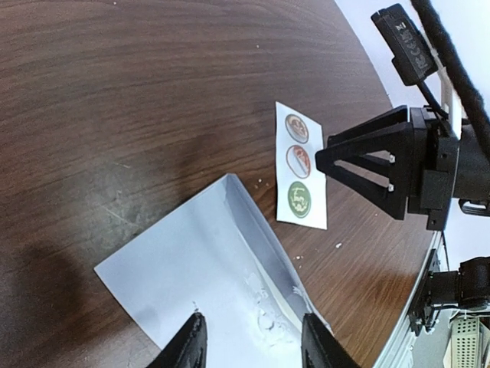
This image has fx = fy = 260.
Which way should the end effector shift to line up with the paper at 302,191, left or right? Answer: right
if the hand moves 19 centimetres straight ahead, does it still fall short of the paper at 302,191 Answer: nope
